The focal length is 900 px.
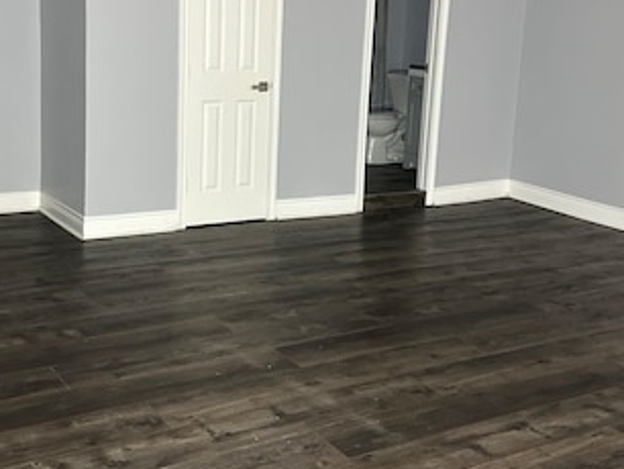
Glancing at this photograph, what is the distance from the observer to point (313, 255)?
5.23 metres

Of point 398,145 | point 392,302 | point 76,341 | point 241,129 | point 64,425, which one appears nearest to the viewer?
point 64,425

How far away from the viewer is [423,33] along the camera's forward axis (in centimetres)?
825

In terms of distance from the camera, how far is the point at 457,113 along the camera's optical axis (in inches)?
262

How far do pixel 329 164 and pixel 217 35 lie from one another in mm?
1230

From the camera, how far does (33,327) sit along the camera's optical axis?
3941mm

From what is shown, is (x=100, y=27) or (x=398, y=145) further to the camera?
(x=398, y=145)

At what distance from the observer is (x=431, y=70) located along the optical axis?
21.2 ft

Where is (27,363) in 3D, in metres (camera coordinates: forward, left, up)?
(3.56, 1.12, -0.50)

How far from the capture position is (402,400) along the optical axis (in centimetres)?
342

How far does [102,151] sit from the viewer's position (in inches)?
206

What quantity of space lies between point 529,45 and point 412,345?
11.7ft

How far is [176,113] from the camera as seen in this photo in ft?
17.8

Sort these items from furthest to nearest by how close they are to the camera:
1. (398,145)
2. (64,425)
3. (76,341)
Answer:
(398,145)
(76,341)
(64,425)

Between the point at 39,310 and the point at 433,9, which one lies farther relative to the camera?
the point at 433,9

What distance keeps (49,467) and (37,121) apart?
3.33 meters

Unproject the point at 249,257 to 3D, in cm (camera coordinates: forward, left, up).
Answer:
(513, 35, -13)

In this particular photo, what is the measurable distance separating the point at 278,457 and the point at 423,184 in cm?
398

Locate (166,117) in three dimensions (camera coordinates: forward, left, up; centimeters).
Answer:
(539, 88, 71)

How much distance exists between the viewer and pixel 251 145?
5.80 m

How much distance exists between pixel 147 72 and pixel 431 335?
93.3 inches

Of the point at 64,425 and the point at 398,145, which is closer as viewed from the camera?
the point at 64,425

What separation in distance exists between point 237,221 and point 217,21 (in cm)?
129
